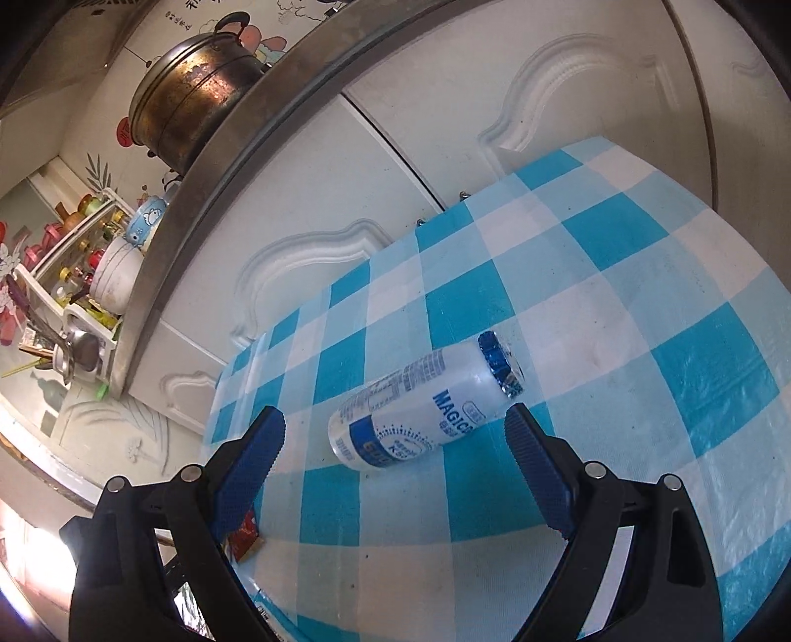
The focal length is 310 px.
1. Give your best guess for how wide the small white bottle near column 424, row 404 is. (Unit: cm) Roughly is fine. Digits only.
4
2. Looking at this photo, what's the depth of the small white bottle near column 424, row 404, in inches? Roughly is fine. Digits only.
5
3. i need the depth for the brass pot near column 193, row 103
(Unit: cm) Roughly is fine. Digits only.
28
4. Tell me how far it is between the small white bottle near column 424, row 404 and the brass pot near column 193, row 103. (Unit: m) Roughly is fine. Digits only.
0.51
